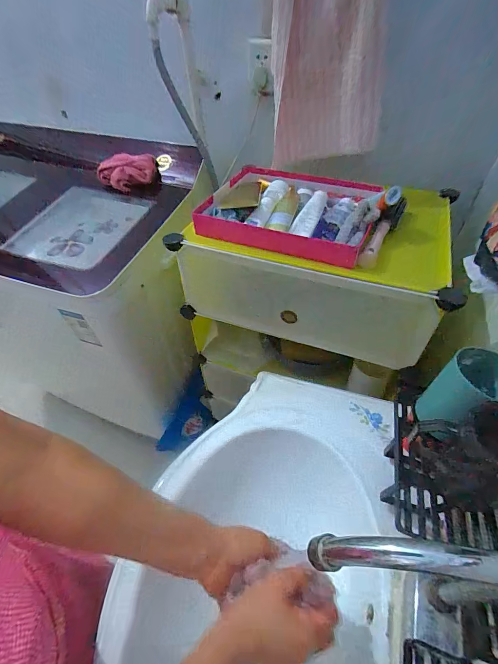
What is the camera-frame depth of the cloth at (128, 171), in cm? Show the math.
Edges: (96, 173), (159, 173)
Physical span across the view ~ 15.2 cm
Span in the image = 159 - 96 = 63 px
Focal length ~ 310 px
Depth = focal length * physical span / span in the image = 310 * 15.2 / 63 = 74.8 cm
